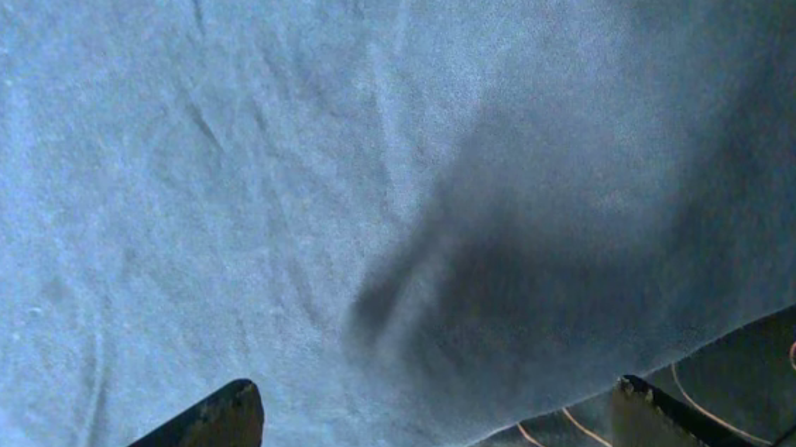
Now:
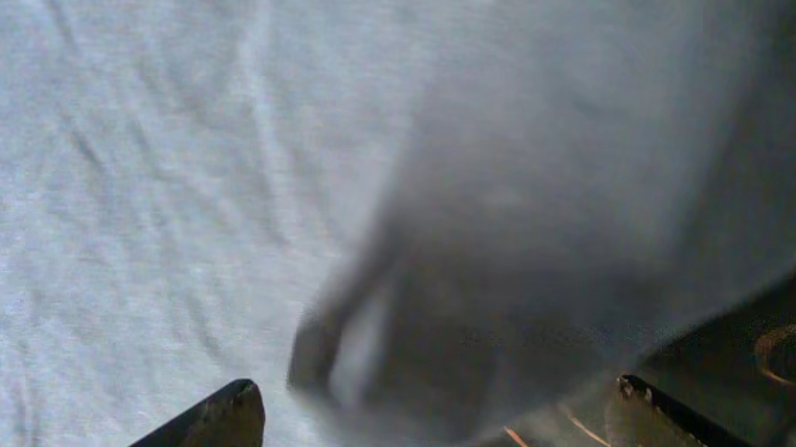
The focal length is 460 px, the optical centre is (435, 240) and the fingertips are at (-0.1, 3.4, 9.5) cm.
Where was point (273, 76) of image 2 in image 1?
[399, 76]
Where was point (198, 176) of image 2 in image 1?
[314, 158]
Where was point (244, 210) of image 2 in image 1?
[358, 191]
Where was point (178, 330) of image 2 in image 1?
[278, 295]
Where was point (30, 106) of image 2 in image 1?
[147, 76]
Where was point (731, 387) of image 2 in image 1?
[764, 378]
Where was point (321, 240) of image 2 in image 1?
[432, 224]
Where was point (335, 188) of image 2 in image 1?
[450, 179]
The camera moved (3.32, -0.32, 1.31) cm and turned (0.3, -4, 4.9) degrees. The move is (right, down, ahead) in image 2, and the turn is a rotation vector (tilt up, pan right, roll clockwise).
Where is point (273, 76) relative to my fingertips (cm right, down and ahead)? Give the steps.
In image 1: (399, 76)
Lens distortion: small
Corrected for the turn = (399, 76) rotated by (-0.3, 4, -4.9) degrees = (418, 82)
Disparity in x = 418 - 273 = 145 px
Pixels from centre = 418 - 435 = -17 px
Depth = (focal length * move right - pixels from centre * move ahead) / disparity = (460 * 3.32 - (-17) * 1.31) / 145 = (1527.2 - (-22.27)) / 145 = 1549.47 / 145 = 10.7 cm
Right of the camera = (x - centre x) * depth / focal length = (273 - 435) * 10.7 / 460 = -3.8 cm
Down from the camera = (y - centre y) * depth / focal length = (76 - 240) * 10.7 / 460 = -3.8 cm
Offset = (right, down, depth) - fingertips = (-3.8, -3.8, 10.7) - (-0.1, 3.4, 9.5) = (-3.7, -7.2, 1.2) cm
Between the fingers? no
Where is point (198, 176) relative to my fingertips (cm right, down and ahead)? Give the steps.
In image 1: (314, 158)
Lens distortion: small
Corrected for the turn = (314, 158) rotated by (-0.3, 4, -4.9) degrees = (342, 171)
Disparity in x = 342 - 198 = 144 px
Pixels from centre = 342 - 435 = -93 px
Depth = (focal length * move right - pixels from centre * move ahead) / disparity = (460 * 3.32 - (-93) * 1.31) / 144 = (1527.2 - (-121.83)) / 144 = 1649.03 / 144 = 11.5 cm
Right of the camera = (x - centre x) * depth / focal length = (198 - 435) * 11.5 / 460 = -5.9 cm
Down from the camera = (y - centre y) * depth / focal length = (176 - 240) * 11.5 / 460 = -1.6 cm
Offset = (right, down, depth) - fingertips = (-5.9, -1.6, 11.5) - (-0.1, 3.4, 9.5) = (-5.8, -5.0, 2.0) cm
Between the fingers? no
